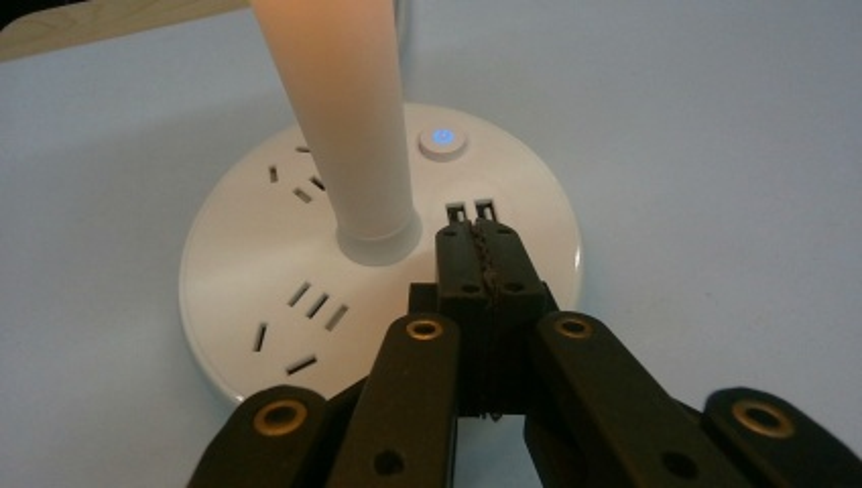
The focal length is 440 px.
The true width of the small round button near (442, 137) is 1.5 cm.
